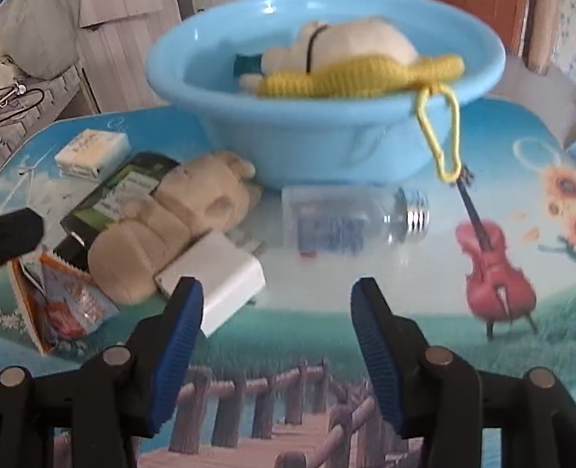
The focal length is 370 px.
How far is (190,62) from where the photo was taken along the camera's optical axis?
0.849 feet

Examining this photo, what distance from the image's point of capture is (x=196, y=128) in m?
0.324

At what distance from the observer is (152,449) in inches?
5.78

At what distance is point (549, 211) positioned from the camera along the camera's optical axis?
0.218 metres

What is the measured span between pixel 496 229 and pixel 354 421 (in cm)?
15.1

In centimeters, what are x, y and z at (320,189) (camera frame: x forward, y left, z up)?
(20.1, -1.8, 2.4)

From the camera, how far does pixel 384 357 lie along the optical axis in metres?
0.082

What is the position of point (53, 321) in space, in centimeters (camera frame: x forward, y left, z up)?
(16.3, 12.3, -5.0)

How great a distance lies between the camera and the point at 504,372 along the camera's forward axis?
15.5cm

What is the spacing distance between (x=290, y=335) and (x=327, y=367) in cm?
2.6

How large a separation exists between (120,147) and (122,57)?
88.4 centimetres

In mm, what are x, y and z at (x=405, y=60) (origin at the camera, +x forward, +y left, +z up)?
(153, -56, 80)

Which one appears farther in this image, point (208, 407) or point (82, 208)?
point (82, 208)

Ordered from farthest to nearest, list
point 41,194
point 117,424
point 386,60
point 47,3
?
point 47,3, point 41,194, point 386,60, point 117,424

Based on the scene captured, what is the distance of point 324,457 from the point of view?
0.142 m

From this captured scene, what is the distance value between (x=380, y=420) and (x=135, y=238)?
0.496 feet

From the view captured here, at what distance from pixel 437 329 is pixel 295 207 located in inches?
3.99

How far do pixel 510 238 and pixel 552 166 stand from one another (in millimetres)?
106

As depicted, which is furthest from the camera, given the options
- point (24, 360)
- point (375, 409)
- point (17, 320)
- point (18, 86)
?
point (18, 86)

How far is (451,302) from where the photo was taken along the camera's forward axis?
0.187m

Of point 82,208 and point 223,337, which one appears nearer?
point 223,337

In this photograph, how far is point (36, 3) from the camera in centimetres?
63.7
